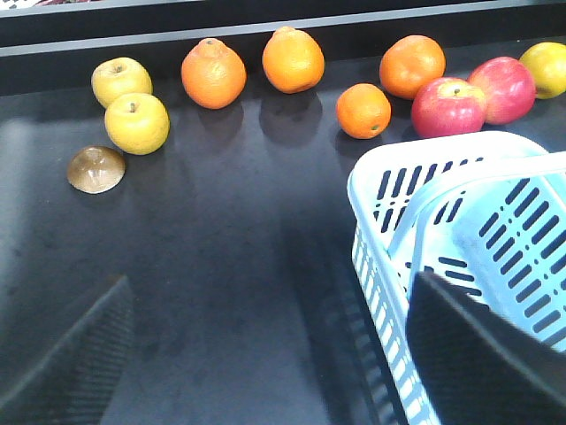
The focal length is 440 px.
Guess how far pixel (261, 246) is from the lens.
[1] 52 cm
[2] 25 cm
[1] 52 cm
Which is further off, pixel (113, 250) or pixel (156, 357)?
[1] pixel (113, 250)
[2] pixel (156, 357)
[1] pixel (113, 250)
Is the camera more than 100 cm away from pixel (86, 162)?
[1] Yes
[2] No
[2] No
